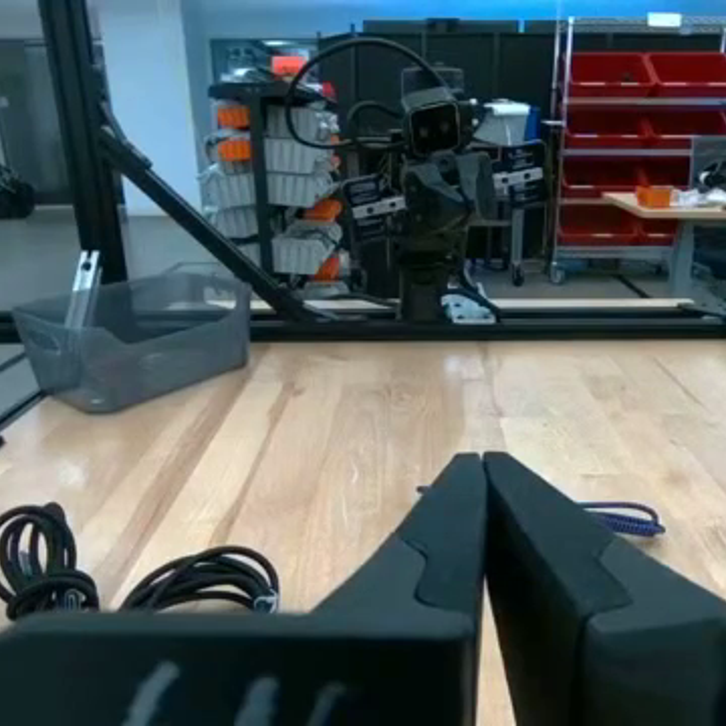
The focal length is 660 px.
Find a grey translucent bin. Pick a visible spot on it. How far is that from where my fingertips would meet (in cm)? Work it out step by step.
Where the fingertips would meet: at (476, 479), depth ≈ 10.9 cm
Grey translucent bin: at (166, 351), depth ≈ 59.2 cm
Forward = object depth - fingertip depth = 59.2 - 10.9 = 48.3 cm
Right of the fingertips ≈ -23.5 cm
Down from the fingertips ≈ -3.3 cm
Total distance = sqrt(forward^2 + right^2 + down^2) = sqrt(48.3^2 + (-23.5)^2 + (-3.3)^2) = 53.8 cm
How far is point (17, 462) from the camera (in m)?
0.48
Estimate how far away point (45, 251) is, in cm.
424.3
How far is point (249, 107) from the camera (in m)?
2.38
